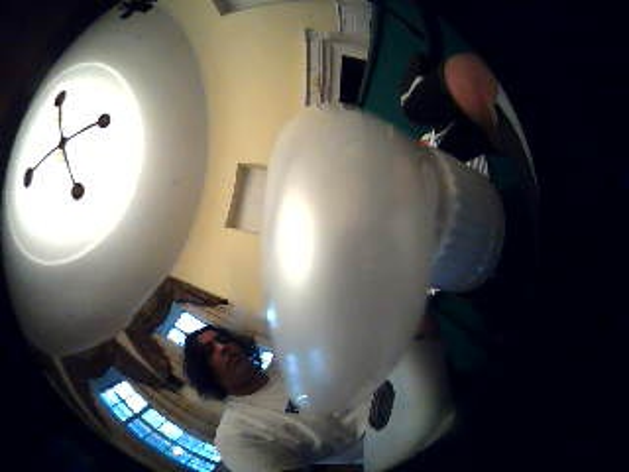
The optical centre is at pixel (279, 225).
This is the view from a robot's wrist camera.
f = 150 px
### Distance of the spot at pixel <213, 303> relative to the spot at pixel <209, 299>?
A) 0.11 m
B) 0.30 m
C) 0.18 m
A)

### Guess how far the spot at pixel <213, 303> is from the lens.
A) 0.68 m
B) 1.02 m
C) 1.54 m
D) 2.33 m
D)

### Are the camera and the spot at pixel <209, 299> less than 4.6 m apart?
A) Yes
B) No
A)

